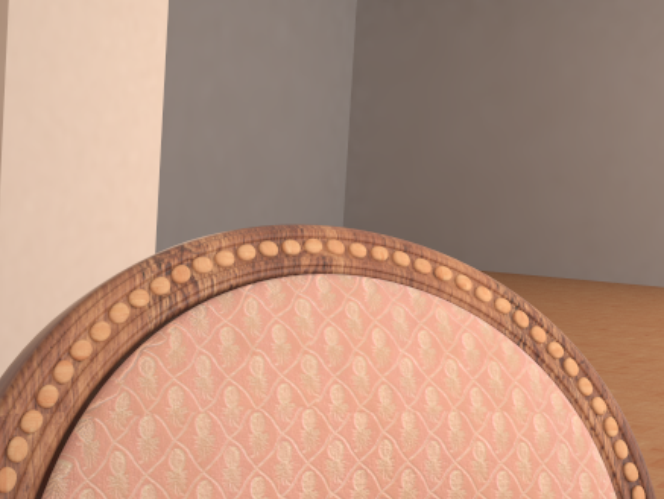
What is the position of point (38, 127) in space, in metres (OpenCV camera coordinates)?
(-0.80, -0.33, 3.83)

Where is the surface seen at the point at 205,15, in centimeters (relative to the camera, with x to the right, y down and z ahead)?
(-153, -288, 1705)

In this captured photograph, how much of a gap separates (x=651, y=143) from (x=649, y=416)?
12.0 metres

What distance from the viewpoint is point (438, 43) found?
19388 millimetres

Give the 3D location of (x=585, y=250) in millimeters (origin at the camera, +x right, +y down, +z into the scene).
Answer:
(3469, 7, 18220)

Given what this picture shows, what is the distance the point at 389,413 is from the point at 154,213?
367cm

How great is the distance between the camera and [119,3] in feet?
13.4

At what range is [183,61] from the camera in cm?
1674

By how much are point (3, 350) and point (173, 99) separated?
13068mm

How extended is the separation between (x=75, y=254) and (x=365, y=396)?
3.42m

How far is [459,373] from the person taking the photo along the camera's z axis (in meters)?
0.68

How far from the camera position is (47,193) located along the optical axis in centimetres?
388

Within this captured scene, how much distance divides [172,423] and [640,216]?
1772 cm

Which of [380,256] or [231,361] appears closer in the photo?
[231,361]

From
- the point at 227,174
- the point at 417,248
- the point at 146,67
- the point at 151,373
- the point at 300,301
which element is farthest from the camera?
the point at 227,174

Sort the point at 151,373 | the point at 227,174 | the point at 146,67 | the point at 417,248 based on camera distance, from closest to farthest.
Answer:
the point at 151,373
the point at 417,248
the point at 146,67
the point at 227,174

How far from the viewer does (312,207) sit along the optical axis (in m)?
19.5

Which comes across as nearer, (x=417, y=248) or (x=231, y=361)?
(x=231, y=361)

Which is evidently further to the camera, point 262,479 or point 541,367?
point 541,367

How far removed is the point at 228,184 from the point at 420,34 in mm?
3905

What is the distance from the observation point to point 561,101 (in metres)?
18.4

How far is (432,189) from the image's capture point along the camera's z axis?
19.4m

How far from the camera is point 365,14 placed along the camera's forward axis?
2001cm
